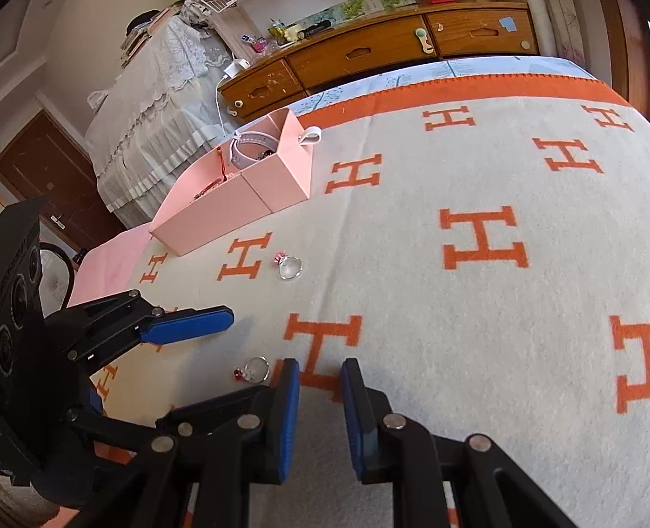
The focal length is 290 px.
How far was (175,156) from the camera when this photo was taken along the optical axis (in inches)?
48.04

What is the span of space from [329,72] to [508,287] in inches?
39.26

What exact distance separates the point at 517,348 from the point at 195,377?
192mm

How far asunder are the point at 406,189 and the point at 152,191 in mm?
1729

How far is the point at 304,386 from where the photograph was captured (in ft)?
0.436

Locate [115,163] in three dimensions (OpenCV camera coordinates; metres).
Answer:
(-1.379, -0.712, 1.439)

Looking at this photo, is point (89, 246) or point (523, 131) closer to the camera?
point (523, 131)

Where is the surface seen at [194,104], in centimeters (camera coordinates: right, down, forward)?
(-56.3, -72.0, 102.4)

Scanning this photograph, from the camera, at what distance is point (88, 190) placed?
2.297m

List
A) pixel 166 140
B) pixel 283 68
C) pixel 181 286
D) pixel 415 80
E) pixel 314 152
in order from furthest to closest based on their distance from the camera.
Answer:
pixel 166 140 → pixel 283 68 → pixel 415 80 → pixel 314 152 → pixel 181 286

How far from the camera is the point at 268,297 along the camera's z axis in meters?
0.183

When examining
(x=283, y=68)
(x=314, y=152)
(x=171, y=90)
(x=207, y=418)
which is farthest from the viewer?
(x=171, y=90)

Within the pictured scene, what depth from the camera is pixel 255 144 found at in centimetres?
32.0

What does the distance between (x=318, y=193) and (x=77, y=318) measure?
0.201 metres

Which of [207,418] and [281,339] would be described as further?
[281,339]

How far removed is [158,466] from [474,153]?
0.791 ft

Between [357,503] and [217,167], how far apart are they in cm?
37.2

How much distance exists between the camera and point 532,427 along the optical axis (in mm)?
75

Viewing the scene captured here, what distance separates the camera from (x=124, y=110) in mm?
1195

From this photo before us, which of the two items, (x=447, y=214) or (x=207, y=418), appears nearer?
(x=207, y=418)

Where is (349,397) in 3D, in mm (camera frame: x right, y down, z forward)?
(9, 46, 91)

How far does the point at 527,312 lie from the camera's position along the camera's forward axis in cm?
10.4

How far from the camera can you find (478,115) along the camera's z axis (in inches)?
8.11
